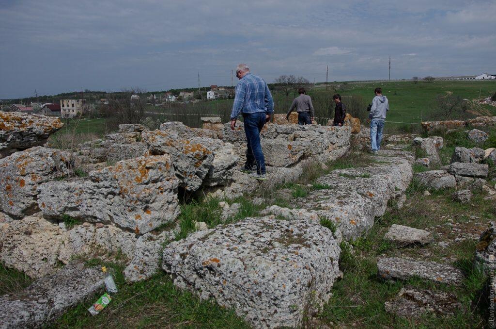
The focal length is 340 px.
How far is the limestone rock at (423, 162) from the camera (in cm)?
835.9
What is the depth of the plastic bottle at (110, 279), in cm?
322.3
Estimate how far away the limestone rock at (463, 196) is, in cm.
590.0
